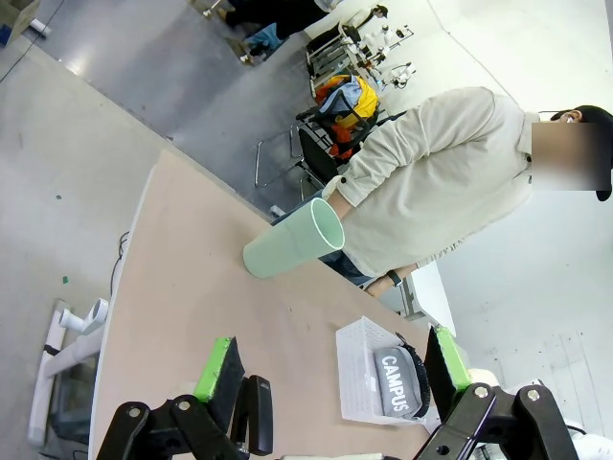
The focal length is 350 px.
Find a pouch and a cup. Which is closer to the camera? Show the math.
Pouch: pixel (401, 384), depth ≈ 77.6 cm
Cup: pixel (291, 248), depth ≈ 53.0 cm
Comparison: 53.0 < 77.6
Answer: cup
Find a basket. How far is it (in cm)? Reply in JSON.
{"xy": [356, 360], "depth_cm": 65.0}
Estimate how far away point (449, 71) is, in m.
4.429
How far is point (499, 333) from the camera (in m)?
3.127
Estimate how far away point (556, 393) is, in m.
2.518
